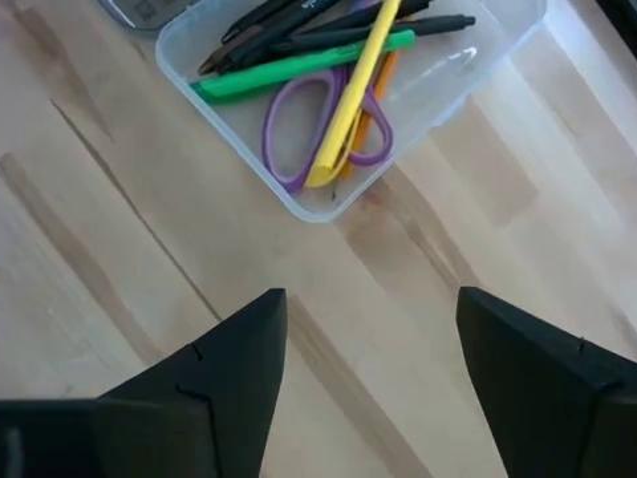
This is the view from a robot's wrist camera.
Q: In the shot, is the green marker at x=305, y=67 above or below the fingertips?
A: above
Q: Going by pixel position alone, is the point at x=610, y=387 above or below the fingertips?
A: below
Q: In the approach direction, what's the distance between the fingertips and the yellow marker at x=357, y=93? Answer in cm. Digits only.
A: 16.9
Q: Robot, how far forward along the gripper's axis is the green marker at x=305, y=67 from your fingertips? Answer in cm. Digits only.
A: 17.7
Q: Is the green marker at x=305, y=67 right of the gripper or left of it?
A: left
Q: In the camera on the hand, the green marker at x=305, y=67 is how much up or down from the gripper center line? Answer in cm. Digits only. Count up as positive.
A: +6.1
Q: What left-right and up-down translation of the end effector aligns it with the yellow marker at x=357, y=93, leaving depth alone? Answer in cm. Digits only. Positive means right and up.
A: (-0.1, +4.6)
